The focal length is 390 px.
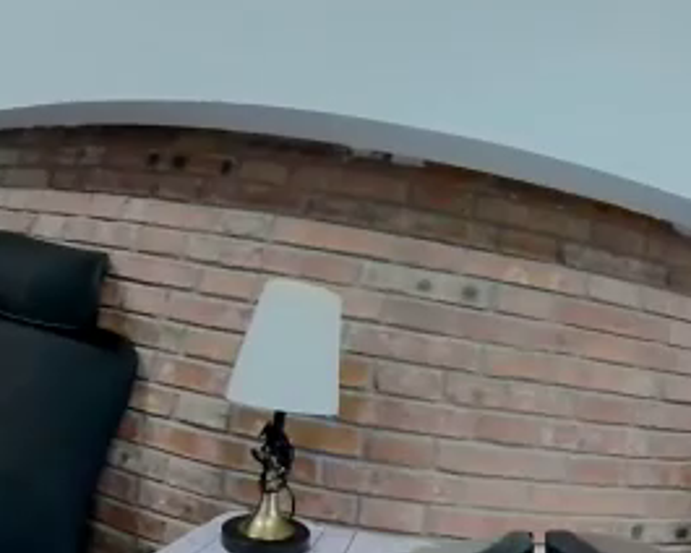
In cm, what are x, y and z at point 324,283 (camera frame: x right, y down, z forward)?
(-3.8, 1.2, 76.3)

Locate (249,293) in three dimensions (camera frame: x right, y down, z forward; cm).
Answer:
(-18.0, 2.9, 79.2)

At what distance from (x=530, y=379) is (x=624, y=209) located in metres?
0.42

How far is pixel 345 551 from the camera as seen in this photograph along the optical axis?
21.41 inches

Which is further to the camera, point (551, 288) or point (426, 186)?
point (426, 186)

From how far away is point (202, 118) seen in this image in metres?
0.83

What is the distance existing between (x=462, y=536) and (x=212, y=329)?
23.27 inches

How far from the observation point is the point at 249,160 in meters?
0.88

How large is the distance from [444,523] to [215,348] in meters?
0.52

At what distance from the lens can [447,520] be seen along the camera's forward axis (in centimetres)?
59.6

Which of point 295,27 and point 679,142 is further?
point 295,27

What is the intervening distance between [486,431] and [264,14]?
0.93 metres

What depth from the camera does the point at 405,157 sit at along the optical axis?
79.7 cm

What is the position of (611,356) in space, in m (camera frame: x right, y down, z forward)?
(0.479, 0.142, 0.598)

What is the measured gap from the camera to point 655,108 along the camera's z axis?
1.873ft

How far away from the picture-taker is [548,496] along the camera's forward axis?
1.835 ft

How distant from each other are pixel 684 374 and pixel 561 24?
0.78 metres

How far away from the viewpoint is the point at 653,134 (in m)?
0.56

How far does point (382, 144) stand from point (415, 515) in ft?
2.19

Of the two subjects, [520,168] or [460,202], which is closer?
[520,168]

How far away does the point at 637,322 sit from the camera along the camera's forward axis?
0.60 m
